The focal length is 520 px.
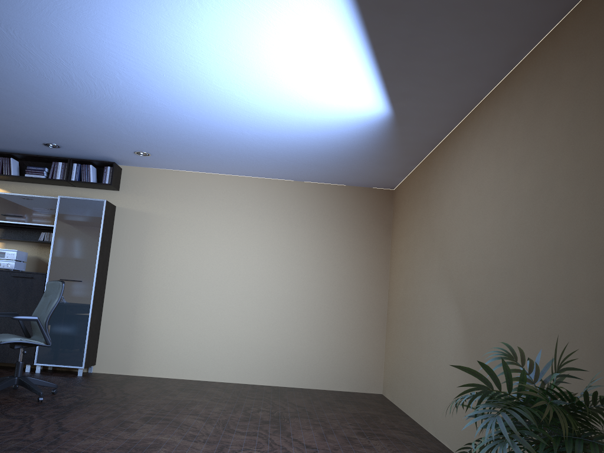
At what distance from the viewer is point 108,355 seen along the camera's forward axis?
7.44 metres

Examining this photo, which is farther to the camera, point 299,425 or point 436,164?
point 436,164

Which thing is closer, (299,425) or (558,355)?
(558,355)

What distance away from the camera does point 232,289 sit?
763 cm

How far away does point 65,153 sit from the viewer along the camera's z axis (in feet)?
24.2

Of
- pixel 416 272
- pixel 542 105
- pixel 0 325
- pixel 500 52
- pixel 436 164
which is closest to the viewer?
pixel 542 105

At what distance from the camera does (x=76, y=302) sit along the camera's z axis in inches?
278

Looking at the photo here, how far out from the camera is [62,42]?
4086 millimetres

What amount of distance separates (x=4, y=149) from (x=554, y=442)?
7.93 m

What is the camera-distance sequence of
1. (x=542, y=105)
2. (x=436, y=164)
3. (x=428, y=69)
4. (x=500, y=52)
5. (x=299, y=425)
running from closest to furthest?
(x=542, y=105) < (x=500, y=52) < (x=428, y=69) < (x=299, y=425) < (x=436, y=164)

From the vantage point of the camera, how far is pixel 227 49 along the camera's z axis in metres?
4.00

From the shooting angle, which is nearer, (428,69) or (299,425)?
(428,69)

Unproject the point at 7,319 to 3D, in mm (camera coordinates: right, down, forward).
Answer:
(-3931, 1063, 6976)

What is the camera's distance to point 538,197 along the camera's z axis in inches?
133

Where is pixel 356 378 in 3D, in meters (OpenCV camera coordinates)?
(0.79, 2.00, 7.55)

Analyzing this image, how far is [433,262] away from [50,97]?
430 cm

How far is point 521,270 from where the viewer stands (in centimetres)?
353

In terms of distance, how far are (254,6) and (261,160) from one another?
3574 millimetres

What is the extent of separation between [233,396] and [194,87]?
12.0 feet

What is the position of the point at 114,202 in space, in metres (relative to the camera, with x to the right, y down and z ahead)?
(-2.76, -0.56, 7.72)

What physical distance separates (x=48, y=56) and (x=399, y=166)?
13.6 feet

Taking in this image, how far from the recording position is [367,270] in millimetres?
7767

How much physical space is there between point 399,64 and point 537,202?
4.88ft
